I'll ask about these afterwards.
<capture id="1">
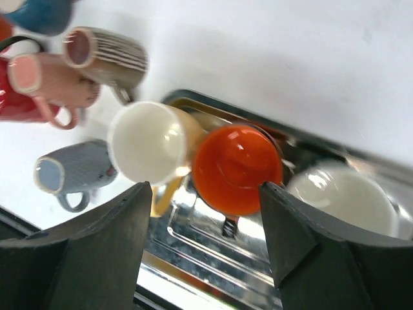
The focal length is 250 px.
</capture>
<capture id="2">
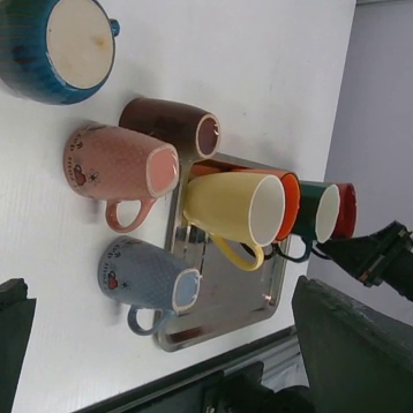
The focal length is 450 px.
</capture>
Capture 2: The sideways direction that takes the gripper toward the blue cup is left.
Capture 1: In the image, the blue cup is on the left.
